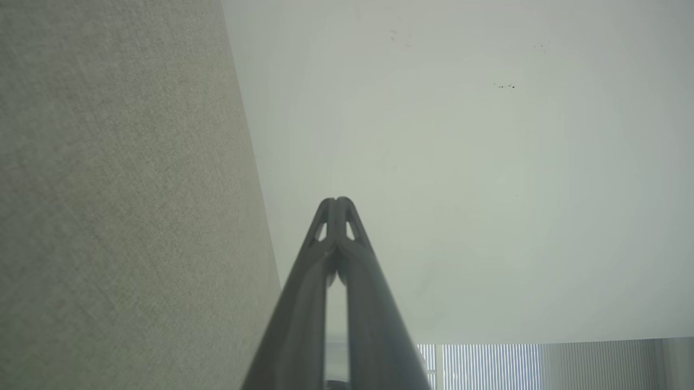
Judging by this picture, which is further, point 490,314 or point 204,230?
point 490,314

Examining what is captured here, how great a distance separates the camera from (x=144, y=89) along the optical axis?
0.586 ft

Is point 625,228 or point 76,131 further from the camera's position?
point 625,228

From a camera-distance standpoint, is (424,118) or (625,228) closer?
(424,118)

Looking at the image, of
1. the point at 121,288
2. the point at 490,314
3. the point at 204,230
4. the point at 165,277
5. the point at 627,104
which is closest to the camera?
the point at 121,288

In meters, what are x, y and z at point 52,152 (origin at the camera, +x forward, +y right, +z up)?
(0.121, -0.142, 0.017)

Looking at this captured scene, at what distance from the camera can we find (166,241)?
201 millimetres

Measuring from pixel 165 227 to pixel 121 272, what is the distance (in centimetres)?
4.5

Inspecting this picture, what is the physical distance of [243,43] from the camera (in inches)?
20.45

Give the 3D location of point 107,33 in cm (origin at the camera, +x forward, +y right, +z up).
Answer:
(14.8, -13.9, 9.0)

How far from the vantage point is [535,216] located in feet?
2.509

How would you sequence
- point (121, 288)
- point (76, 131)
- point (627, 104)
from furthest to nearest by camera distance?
point (627, 104) > point (121, 288) > point (76, 131)

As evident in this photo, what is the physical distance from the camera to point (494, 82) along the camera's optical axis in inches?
21.97

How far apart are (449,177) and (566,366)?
97.8 centimetres

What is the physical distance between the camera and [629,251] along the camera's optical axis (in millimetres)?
757

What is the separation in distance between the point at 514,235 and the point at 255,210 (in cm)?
79.0

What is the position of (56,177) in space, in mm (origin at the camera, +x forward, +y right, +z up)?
(123, -142, 4)

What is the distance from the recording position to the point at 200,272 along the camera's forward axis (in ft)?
0.810

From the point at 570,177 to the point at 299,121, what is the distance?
2.386ft

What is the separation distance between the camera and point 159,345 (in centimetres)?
19.5

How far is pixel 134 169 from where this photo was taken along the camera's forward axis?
171 mm

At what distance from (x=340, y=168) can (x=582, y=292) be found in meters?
0.936

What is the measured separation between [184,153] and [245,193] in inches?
5.68
